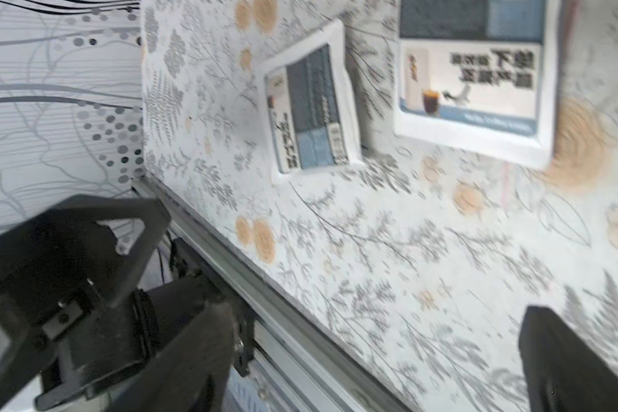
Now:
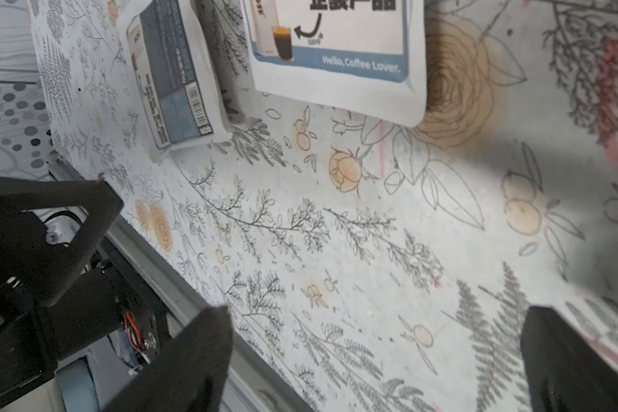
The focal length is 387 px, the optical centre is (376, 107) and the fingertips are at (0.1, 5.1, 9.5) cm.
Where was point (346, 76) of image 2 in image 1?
[484, 130]
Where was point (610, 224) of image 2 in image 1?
out of view
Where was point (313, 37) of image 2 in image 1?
[460, 100]
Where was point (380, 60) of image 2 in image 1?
[515, 121]
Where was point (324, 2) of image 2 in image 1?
[473, 77]
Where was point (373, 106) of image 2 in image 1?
[505, 152]
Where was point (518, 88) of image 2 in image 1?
out of view
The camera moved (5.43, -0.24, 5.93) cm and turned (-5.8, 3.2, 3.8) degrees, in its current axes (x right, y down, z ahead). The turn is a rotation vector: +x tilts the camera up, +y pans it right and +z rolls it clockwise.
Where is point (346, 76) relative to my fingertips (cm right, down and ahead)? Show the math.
In image 1: (484, 130)
Lens distortion: small
Corrected for the turn = (484, 130) rotated by (5.8, -3.2, -3.8) degrees = (461, 84)
Parallax in x = 461 - 346 = 115 px
Pixels from centre = 461 - 376 = 85 px
Depth = (focal length * move right - pixels from centre * move ahead) / parallax = (387 * 5.43 - 85 * 5.93) / 115 = (2101.41 - 504.05) / 115 = 1597.36 / 115 = 13.9 cm
Right of the camera = (x - centre x) * depth / focal length = (346 - 376) * 13.9 / 387 = -1.1 cm
Down from the camera = (y - centre y) * depth / focal length = (76 - 107) * 13.9 / 387 = -1.1 cm
Offset = (right, down, depth) - fingertips = (-1.1, -1.1, 13.9) - (0.1, 5.1, 9.5) = (-1.2, -6.2, 4.4) cm
Would closing now pinch that exact spot? no
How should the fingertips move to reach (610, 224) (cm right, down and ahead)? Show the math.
In image 1: out of view, so can't triangulate
Estimated depth: about 9.8 cm
Right of the camera: about 5.9 cm
Down from the camera: about 2.8 cm
Offset = (right, down, depth) - fingertips = (5.9, 2.8, 9.8) - (0.1, 5.1, 9.5) = (5.8, -2.3, 0.3) cm
Would closing now pinch that exact spot? no
